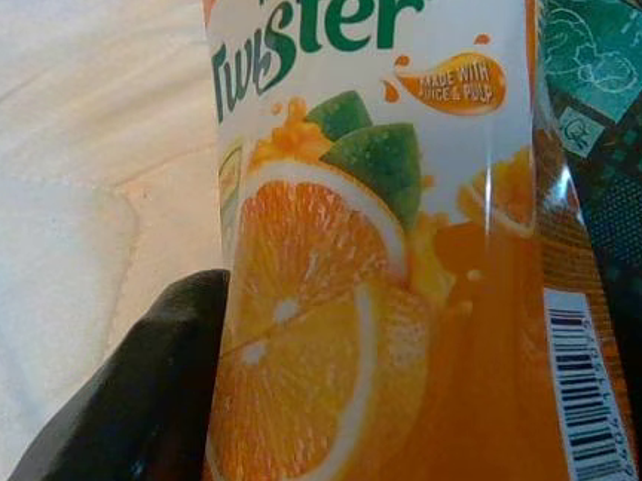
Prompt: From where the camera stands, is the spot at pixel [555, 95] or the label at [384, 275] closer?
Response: The label at [384, 275].

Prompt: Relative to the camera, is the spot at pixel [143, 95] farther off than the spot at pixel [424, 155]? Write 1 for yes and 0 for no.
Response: 1

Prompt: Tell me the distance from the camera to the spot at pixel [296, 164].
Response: 7 centimetres.

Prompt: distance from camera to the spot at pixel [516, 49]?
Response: 7 centimetres.

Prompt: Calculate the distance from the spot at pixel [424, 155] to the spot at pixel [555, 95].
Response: 5 centimetres.

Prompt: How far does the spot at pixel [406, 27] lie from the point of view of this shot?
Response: 7 centimetres.

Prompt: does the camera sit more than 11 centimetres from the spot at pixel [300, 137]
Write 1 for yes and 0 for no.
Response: 0

